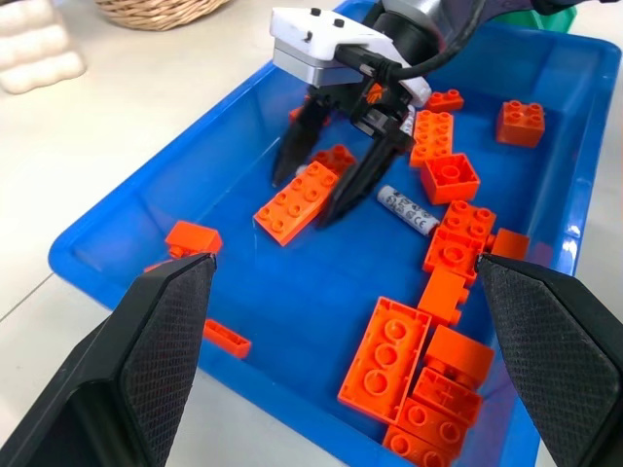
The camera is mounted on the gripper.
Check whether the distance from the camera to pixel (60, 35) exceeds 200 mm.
yes

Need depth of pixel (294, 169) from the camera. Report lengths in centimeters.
28.4 cm

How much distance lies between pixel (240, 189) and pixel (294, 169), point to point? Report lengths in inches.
1.7 in

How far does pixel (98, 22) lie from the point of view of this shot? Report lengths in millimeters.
494 mm

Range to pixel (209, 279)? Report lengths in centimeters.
9.8 cm

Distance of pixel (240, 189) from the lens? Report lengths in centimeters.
28.3 cm

